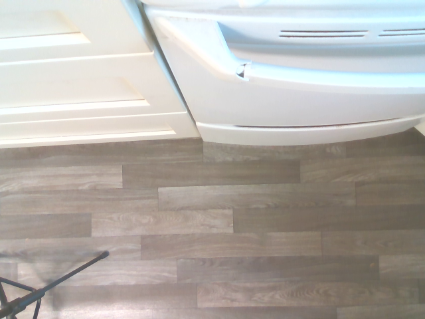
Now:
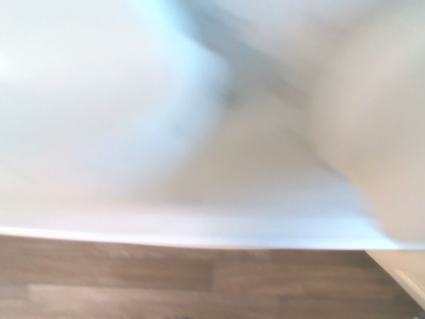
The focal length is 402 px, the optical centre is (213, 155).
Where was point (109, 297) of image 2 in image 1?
[220, 192]
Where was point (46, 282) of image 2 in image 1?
[171, 184]
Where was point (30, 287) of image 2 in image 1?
[160, 189]
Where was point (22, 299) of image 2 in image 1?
[154, 198]
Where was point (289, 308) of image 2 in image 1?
[363, 191]
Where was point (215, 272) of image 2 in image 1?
[302, 168]
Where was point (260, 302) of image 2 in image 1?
[340, 188]
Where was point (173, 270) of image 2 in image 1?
[268, 168]
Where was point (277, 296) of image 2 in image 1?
[354, 182]
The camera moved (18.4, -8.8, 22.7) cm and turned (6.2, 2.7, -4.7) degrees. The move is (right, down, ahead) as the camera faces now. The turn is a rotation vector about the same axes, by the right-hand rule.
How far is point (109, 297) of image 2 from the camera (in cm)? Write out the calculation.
Same point in image 1: (220, 192)
Lens distortion: small
Without the rotation = (220, 192) rotated by (-6.2, -2.7, 4.7) degrees = (196, 236)
Shift in x = 196 - 109 = 87 px
Pixels from centre = 196 - 213 = -17 px
Depth = (focal length * move right - pixels from centre * move ahead) / shift = (402 * 18.4 - (-17) * 22.7) / 87 = (7396.8 - (-385.9)) / 87 = 7782.7 / 87 = 89.5 cm
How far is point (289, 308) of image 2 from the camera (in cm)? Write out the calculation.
Same point in image 1: (363, 191)
Lens distortion: small
Without the rotation = (363, 191) rotated by (-6.2, -2.7, 4.7) degrees = (339, 246)
Shift in y = 246 - 308 = -62 px
Pixels from centre = 246 - 155 = 91 px
Depth = (focal length * move down - pixels from centre * move ahead) / shift = (402 * (-8.8) - 91 * 22.7) / (-62) = (-3537.6 - 2065.7) / (-62) = -5603.3 / (-62) = 90.4 cm
